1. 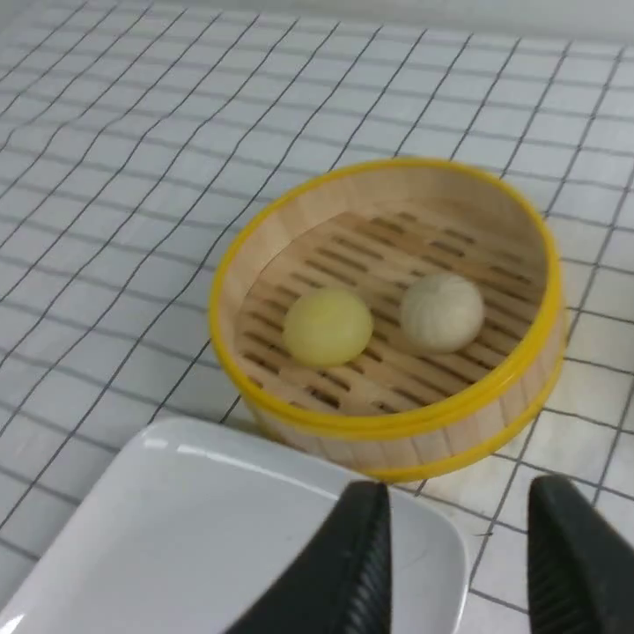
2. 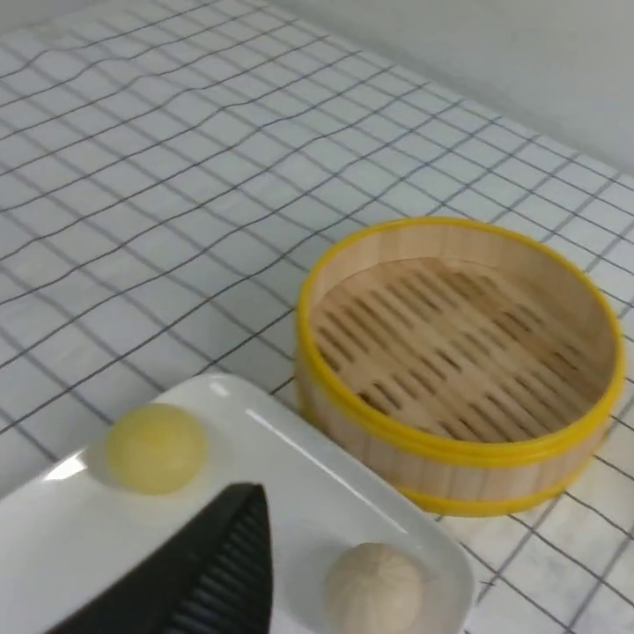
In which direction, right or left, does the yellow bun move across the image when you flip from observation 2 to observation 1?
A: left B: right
B
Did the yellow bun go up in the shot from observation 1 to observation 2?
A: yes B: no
B
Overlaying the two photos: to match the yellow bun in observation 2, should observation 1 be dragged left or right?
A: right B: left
B
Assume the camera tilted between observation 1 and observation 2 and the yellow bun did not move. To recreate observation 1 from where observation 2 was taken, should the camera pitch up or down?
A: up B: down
B
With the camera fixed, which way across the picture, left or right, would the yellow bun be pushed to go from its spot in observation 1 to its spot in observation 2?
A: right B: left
B
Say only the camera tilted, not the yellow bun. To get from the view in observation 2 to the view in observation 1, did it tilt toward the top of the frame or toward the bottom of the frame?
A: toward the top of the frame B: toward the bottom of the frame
B
